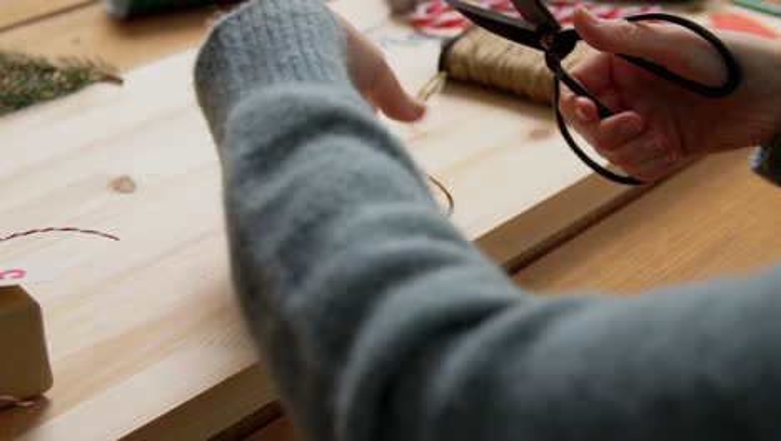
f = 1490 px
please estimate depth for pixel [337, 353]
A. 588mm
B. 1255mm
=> A.
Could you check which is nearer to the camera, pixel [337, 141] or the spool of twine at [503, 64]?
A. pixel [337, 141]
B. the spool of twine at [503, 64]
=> A.
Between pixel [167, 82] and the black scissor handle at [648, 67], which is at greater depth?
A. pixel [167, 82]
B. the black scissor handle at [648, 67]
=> A.
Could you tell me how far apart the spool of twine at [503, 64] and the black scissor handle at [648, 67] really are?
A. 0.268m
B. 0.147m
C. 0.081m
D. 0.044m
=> B.
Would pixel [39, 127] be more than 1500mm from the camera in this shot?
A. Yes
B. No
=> B.
